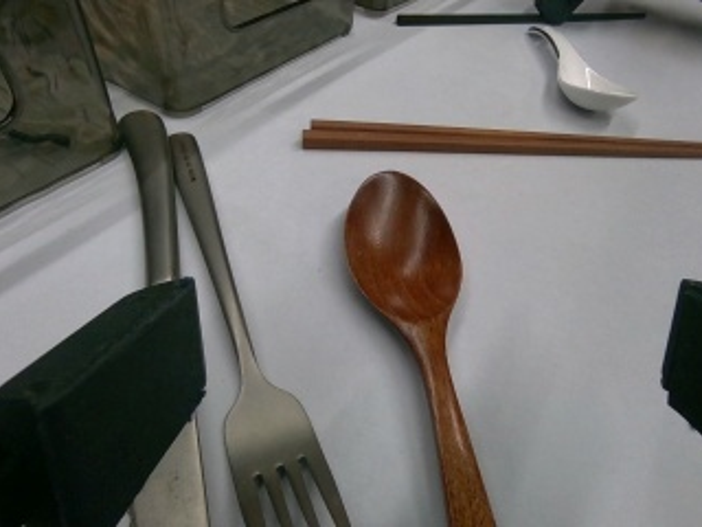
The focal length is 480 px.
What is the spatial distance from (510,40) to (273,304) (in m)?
0.279

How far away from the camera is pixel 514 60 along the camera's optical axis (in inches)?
12.20

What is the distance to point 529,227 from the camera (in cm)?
20.0

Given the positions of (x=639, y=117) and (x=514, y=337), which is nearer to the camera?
(x=514, y=337)

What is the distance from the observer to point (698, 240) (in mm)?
205

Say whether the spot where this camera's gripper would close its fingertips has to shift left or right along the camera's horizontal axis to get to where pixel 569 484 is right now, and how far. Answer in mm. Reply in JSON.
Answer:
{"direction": "right", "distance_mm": 42}

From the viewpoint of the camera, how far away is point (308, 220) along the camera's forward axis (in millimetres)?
192

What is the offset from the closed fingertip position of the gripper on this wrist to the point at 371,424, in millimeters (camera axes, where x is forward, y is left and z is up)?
(27, 13, -40)

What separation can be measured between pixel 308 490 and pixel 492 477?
0.051 m

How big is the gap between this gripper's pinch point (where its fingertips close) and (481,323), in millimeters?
61

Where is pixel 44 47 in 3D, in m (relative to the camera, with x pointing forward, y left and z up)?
(0.165, 0.101, 0.072)

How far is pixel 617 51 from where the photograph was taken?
34.1 centimetres

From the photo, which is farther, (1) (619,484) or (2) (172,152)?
(2) (172,152)

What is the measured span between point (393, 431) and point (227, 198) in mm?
114

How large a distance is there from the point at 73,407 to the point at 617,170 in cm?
25.6

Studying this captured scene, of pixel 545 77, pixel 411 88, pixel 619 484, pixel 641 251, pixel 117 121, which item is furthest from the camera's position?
pixel 545 77

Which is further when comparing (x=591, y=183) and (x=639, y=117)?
(x=639, y=117)

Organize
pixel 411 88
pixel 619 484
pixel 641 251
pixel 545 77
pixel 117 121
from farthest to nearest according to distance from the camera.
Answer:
pixel 545 77 > pixel 411 88 > pixel 117 121 > pixel 641 251 > pixel 619 484

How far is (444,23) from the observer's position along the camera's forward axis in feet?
1.110

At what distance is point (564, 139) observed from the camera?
9.46 inches

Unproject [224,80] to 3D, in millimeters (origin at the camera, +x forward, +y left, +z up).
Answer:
(239, 61, 90)

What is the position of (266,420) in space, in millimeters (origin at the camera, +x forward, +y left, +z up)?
(135, 23, -44)

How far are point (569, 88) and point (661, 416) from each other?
0.197 meters

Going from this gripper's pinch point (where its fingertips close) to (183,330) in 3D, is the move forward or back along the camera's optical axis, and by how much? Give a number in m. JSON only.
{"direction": "back", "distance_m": 0.033}

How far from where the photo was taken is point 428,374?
0.466 feet

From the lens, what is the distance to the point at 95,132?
196mm

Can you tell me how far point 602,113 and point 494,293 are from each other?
17.4 centimetres
